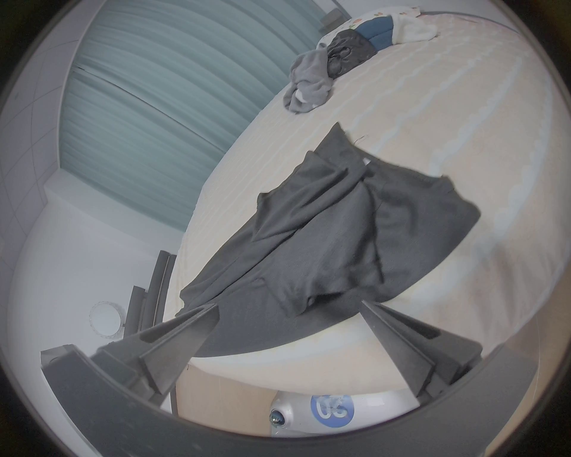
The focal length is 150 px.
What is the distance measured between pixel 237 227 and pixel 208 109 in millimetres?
1533

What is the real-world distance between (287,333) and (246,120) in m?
1.695

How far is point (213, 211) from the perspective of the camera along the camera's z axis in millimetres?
597

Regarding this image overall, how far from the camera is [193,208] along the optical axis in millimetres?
2021

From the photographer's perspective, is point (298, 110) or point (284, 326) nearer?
point (284, 326)

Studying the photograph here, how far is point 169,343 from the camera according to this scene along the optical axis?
0.147ft

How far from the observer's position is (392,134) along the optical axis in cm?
14.4

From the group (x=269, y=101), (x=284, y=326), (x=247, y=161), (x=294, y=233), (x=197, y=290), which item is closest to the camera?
(x=284, y=326)

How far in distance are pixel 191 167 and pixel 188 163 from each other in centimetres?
5.6

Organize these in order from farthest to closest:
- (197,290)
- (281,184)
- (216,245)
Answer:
(216,245)
(197,290)
(281,184)

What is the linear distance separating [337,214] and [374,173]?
60mm

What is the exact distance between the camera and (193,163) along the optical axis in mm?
1535

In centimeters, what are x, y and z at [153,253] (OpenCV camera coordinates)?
(-199.4, 36.7, 187.7)

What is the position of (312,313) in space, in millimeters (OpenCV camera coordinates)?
(25, 75, 125)

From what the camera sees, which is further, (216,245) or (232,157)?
(232,157)

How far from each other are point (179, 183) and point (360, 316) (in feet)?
7.247

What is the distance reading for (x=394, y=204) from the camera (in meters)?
0.112

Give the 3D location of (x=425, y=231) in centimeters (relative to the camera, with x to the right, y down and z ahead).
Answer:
(10.0, 0.2, 8.6)

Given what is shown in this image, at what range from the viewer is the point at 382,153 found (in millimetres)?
147

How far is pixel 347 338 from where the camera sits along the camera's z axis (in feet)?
0.336

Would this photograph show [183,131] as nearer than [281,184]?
No

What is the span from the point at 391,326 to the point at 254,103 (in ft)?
5.597

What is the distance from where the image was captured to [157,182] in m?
1.587
